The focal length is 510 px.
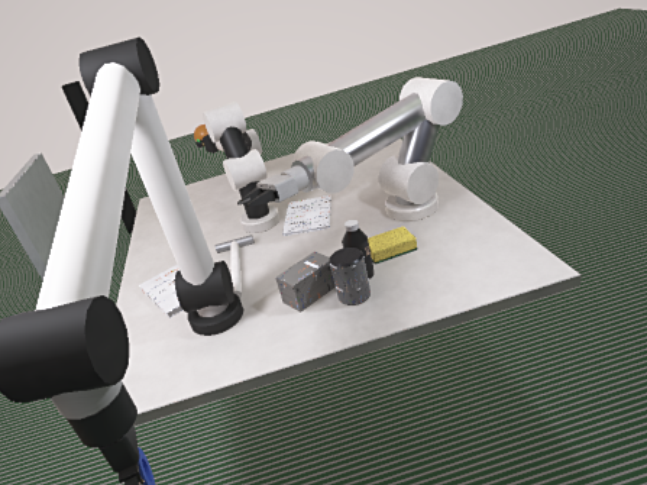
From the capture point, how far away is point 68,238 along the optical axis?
0.600 meters

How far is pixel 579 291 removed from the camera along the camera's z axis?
2.125 m

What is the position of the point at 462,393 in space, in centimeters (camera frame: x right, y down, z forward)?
(47.9, 52.1, 179.8)

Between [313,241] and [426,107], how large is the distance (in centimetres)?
45.0

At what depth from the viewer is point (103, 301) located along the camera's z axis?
1.798 ft

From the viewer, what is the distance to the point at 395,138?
1308 millimetres

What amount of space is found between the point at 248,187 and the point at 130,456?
96.9cm

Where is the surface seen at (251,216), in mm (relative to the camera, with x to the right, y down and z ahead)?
(-218, -79, 1522)

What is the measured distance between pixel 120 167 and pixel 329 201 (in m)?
0.911

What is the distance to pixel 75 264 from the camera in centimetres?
57.6

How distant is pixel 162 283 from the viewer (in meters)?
1.349

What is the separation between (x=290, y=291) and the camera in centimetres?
113.0

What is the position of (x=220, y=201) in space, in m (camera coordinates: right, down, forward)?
(-0.364, -0.144, 1.787)

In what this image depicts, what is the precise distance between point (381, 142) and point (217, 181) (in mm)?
874

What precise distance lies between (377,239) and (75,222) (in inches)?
31.23

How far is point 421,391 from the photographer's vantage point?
1838 mm

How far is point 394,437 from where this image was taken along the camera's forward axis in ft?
5.552
